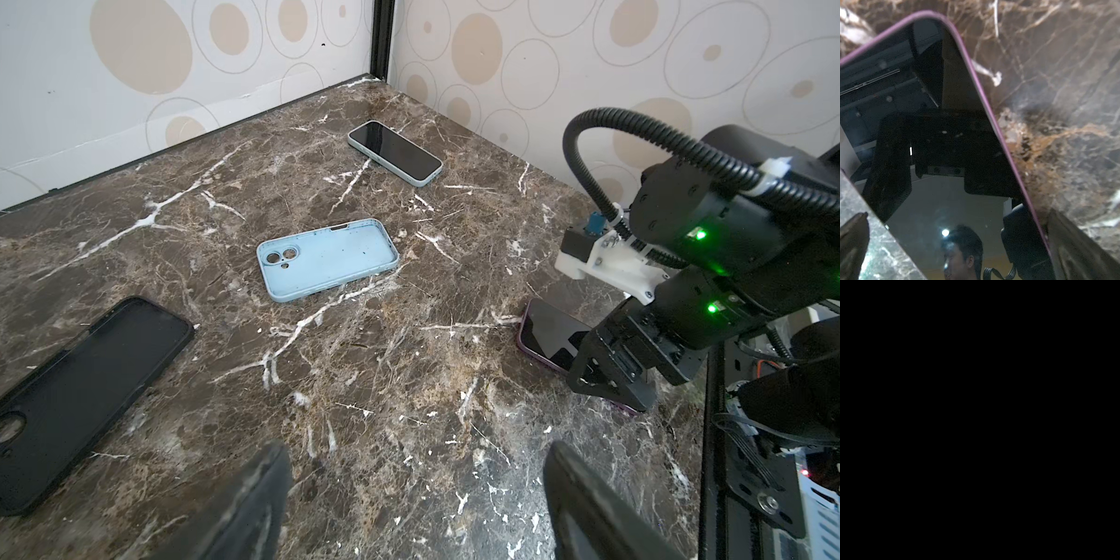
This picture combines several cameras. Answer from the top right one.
[request] Measure the sideways offset of the purple-edged phone at (923, 140) from the jaws. I need it in centimetres. Reply in plain English.
[reply] The TCP must translate sideways to align with the purple-edged phone at (923, 140), by 1.5 cm left.
[request] In the direction the gripper is pointing, how far off is the purple-edged phone at (923, 140)? I need it in centimetres. Reply in plain English.
[reply] Along the tool axis, the purple-edged phone at (923, 140) sits beyond the tool tip by 1.0 cm.
[request] Determine the vertical component, in the gripper camera image, of the purple-edged phone at (923, 140)'s offset from the gripper's pointing line. I need it in centimetres. Reply in plain English.
[reply] In the gripper's frame, the purple-edged phone at (923, 140) sits relative to its pointing line, up or down, at 4.1 cm up.
